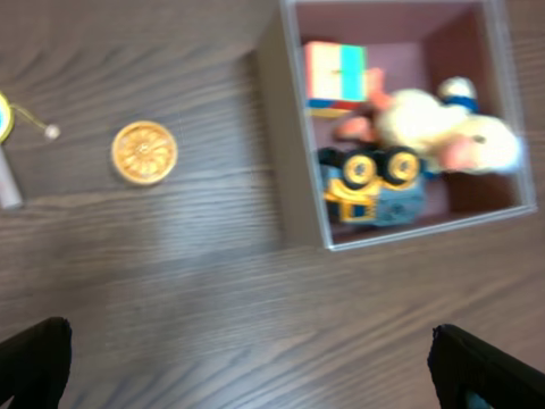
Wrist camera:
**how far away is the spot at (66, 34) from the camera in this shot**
30.2 cm.

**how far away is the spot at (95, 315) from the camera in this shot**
29.6 cm.

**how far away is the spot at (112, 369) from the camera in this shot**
29.7 cm.

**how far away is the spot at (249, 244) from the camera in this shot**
33.8 cm.

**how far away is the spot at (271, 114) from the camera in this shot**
33.0 cm.

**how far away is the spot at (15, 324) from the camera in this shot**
27.8 cm.

